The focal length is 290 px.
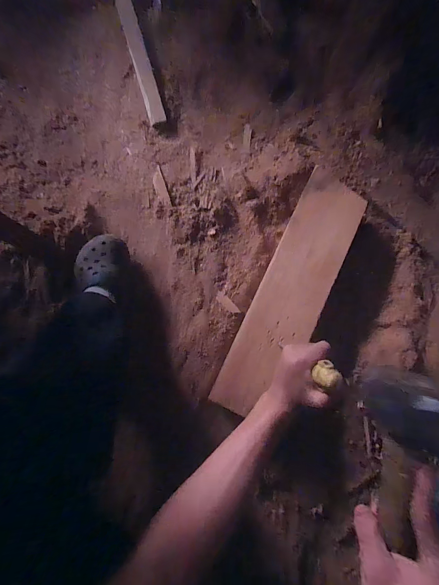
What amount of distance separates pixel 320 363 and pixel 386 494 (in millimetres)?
129

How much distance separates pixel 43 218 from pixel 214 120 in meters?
0.44

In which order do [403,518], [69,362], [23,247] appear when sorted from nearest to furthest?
[403,518] < [69,362] < [23,247]

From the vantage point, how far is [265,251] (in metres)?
0.62

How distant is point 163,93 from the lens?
69.1 cm

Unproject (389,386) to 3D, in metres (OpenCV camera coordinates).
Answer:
(0.316, 0.176, 0.546)

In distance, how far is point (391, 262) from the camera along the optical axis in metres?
0.61

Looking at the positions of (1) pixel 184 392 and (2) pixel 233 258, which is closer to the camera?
(1) pixel 184 392

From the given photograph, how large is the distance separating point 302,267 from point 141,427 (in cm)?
43.5

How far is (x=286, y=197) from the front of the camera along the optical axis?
2.092 ft

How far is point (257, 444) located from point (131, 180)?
23.30 inches

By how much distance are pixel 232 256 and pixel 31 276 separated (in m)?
0.40

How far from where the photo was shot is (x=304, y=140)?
2.080ft

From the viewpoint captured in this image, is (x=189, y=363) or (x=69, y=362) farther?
(x=189, y=363)

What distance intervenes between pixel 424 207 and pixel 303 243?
0.938ft

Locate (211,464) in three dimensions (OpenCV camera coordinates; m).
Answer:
(-0.010, 0.201, 0.341)

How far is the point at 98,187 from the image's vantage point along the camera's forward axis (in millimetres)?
659

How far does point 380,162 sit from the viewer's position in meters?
0.62

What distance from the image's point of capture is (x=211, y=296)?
595 mm

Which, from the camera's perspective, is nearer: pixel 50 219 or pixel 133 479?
pixel 133 479

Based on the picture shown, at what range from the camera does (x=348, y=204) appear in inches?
22.22

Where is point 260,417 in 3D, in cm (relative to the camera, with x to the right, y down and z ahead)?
(5.2, 15.7, 36.5)

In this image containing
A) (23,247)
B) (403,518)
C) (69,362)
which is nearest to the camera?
(403,518)
